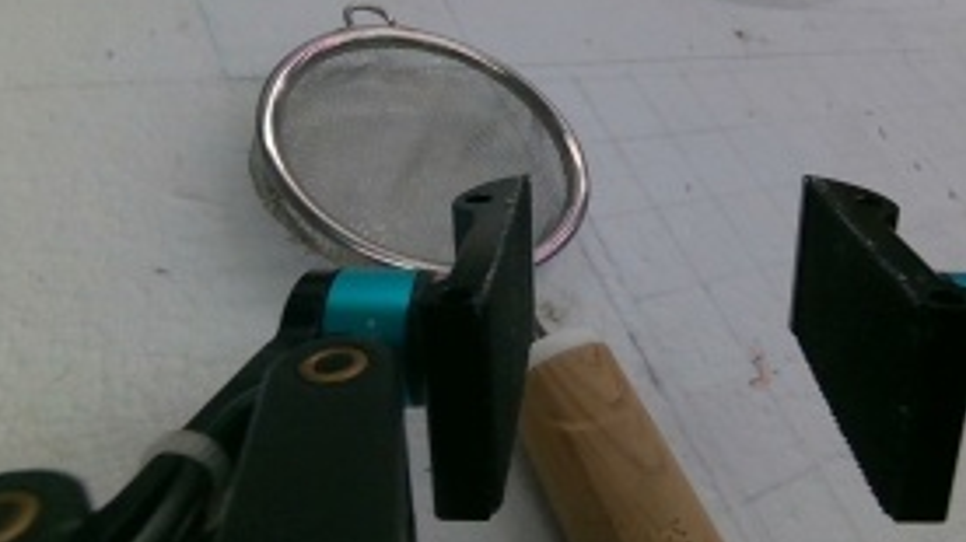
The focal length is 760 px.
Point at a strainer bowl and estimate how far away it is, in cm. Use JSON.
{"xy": [414, 145], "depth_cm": 17.3}
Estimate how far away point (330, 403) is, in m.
0.062
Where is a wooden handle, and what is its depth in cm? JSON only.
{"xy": [624, 484], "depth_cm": 11.7}
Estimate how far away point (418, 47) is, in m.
0.184
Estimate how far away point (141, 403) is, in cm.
11.6
